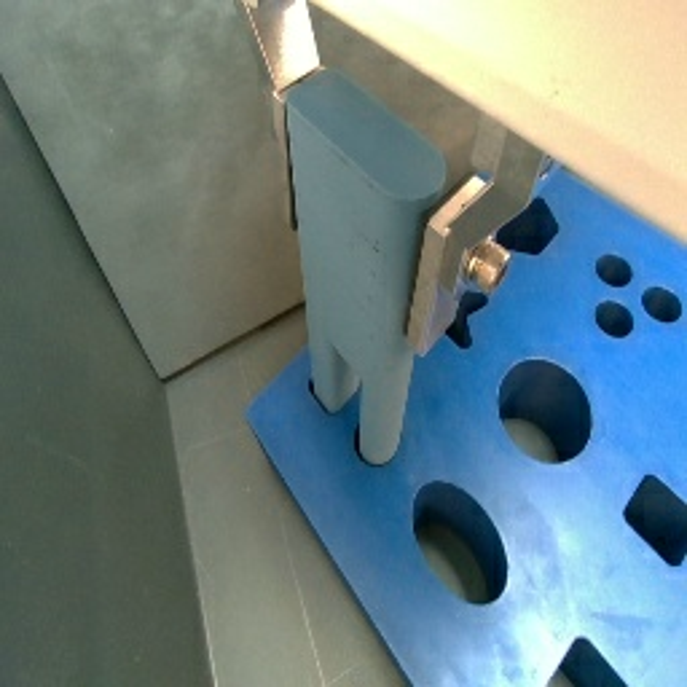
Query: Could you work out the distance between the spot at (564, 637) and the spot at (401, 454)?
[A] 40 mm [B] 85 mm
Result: [B]
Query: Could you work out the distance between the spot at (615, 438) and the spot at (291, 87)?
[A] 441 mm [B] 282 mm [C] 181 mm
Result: [C]
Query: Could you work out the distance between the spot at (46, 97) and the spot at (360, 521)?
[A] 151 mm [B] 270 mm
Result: [B]
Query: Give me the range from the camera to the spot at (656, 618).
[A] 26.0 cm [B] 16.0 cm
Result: [B]
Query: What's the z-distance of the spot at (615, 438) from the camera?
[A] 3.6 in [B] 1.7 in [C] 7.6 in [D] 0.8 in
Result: [C]
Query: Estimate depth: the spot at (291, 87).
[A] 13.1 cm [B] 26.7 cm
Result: [A]
